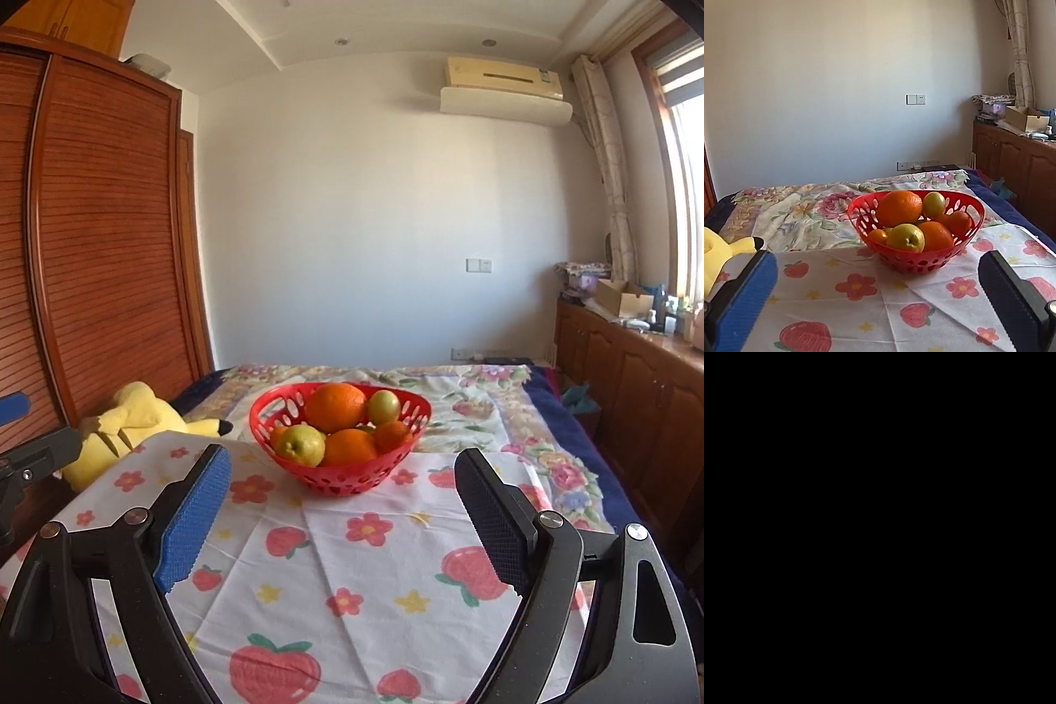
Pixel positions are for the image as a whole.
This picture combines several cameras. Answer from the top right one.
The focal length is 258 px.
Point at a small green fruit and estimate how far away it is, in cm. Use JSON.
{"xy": [933, 204], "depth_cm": 50.9}
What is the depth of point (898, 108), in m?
2.165
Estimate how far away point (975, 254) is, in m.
0.476
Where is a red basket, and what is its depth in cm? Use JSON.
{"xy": [915, 259], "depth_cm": 37.0}
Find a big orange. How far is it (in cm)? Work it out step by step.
Location: (900, 206)
Endpoints: (876, 211), (922, 205)
Size in the image = √((922 - 876)² + (211 - 205)²) = 46 px
True size ≈ 9.1 cm
Depth = focal length × true size / size in the image = 258 × 9.1 / 46 = 51.0 cm
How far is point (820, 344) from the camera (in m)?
0.295
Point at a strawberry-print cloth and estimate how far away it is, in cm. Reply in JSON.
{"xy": [881, 325], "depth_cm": 33.0}
